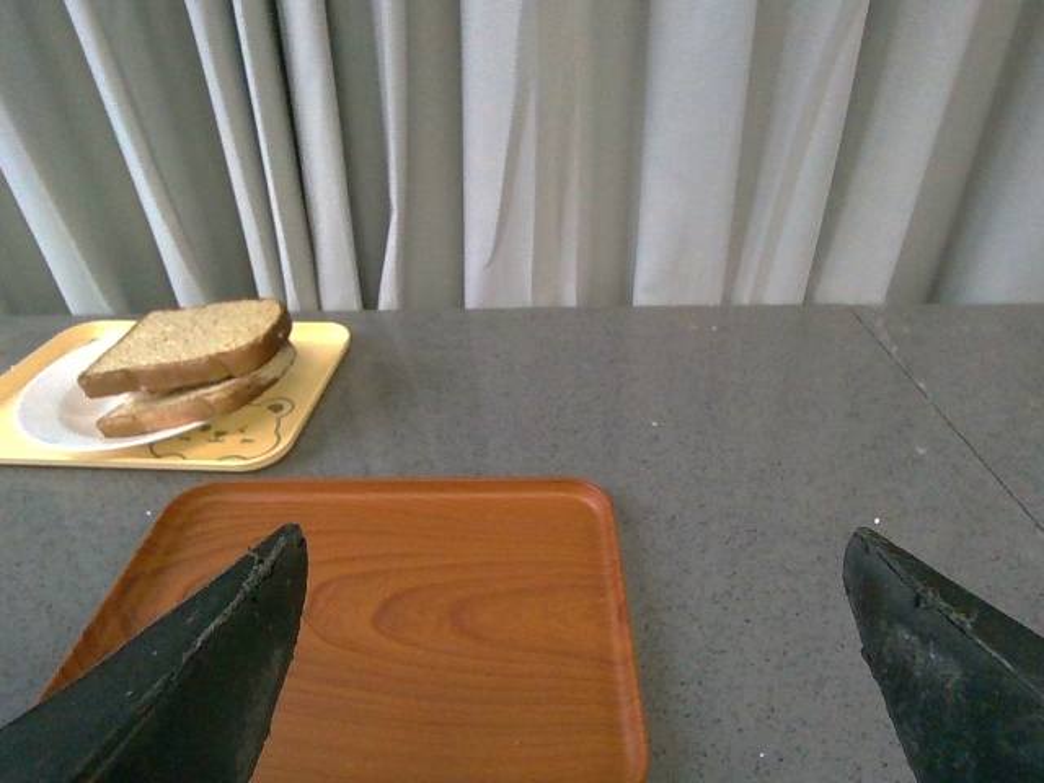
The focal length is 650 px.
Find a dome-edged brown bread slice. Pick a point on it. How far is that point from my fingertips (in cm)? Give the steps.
Where the fingertips would meet: at (573, 544), depth: about 10.0 cm
Dome-edged brown bread slice: at (175, 349), depth: about 49.6 cm
Ahead = object depth - fingertip depth = 49.6 - 10.0 = 39.6 cm
Right of the fingertips: about -27.5 cm
Down from the fingertips: about -6.0 cm
Distance = sqrt(ahead^2 + right^2 + down^2) = sqrt(39.6^2 + (-27.5)^2 + (-6.0)^2) = 48.6 cm
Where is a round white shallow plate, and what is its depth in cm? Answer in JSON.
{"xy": [56, 416], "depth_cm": 55.0}
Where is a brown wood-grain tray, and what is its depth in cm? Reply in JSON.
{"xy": [465, 653], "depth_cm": 35.3}
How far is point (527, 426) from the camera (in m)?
0.529
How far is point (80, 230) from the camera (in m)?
0.675
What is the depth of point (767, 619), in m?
0.372
